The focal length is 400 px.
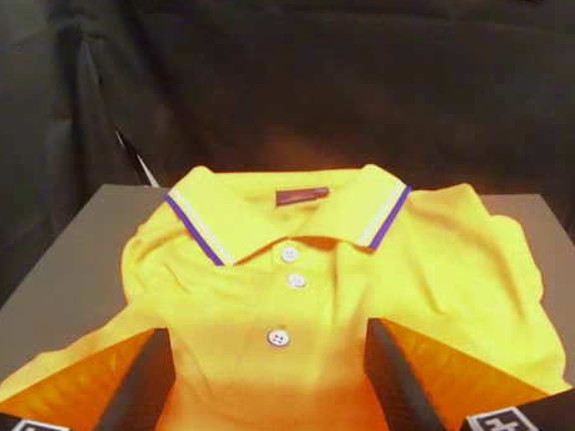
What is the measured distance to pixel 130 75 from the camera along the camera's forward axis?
789mm

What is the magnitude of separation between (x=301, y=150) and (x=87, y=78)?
52.2 centimetres

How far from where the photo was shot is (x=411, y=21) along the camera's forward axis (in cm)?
65.5

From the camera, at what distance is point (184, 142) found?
93.8cm

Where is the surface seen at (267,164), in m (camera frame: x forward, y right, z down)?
(0.950, -0.047, -0.137)

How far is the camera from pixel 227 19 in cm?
69.6

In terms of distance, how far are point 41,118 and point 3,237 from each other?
0.30 meters

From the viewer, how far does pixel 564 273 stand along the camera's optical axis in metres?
0.24

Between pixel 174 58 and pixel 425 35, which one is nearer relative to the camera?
pixel 425 35

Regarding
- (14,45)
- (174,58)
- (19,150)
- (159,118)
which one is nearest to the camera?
(14,45)

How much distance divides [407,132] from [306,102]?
0.23 m

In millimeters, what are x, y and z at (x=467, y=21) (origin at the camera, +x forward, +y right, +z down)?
(634, 358, -411)

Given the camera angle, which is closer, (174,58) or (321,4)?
(321,4)

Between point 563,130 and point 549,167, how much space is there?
115 mm

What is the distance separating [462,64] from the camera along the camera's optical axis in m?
0.70

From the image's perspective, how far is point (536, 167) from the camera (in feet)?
2.77

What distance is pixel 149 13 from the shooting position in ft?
2.29
